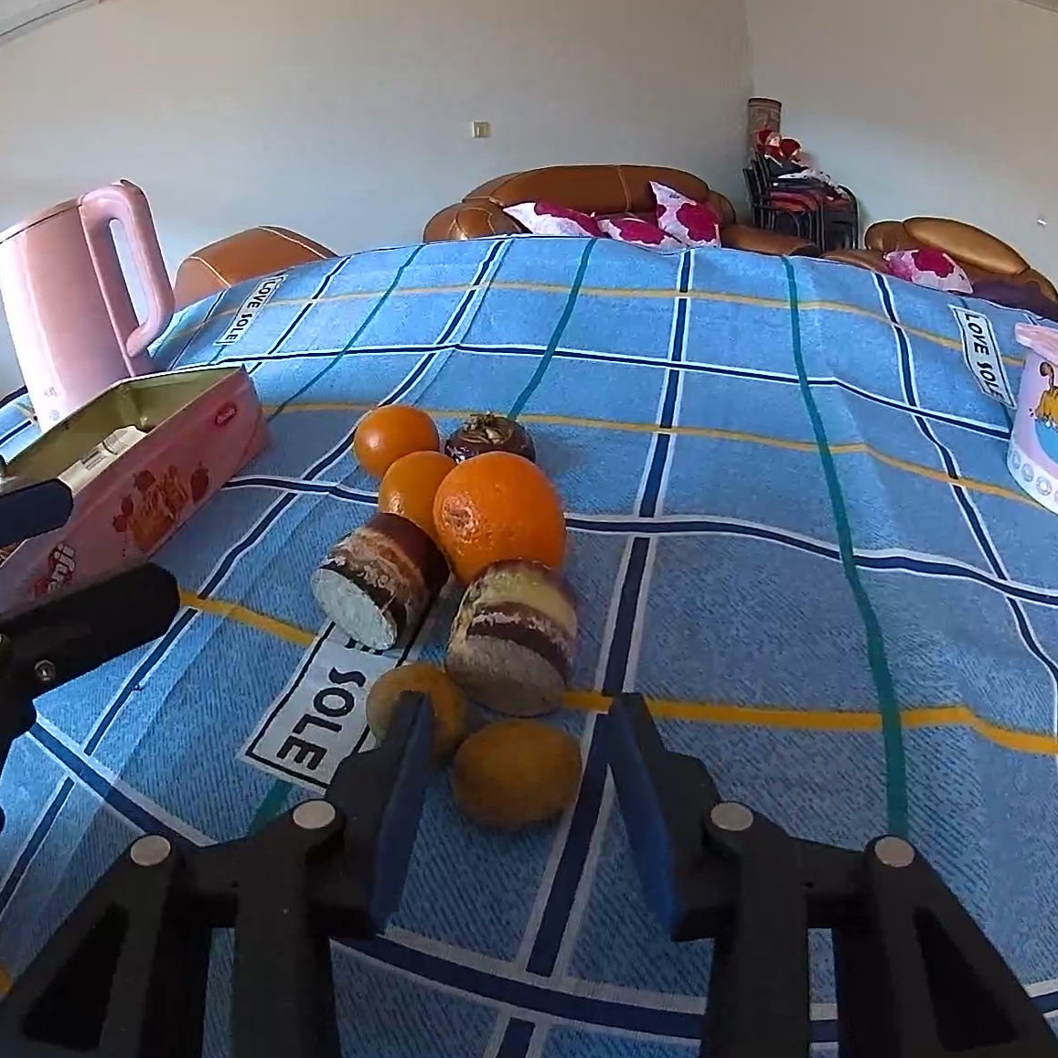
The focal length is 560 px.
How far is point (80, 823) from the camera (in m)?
0.118
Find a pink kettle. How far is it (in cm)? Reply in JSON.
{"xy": [80, 339], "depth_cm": 36.2}
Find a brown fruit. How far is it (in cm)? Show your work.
Location: (518, 773)
Edge pixels: (453, 768), (579, 782)
Apparent size = √((579 − 453)² + (782 − 768)²) = 127 px
Real size ≈ 2.8 cm
Depth = focal length × real size / apparent size = 560 × 2.8 / 127 = 12.3 cm
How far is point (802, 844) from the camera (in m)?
0.070
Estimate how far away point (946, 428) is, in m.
0.255
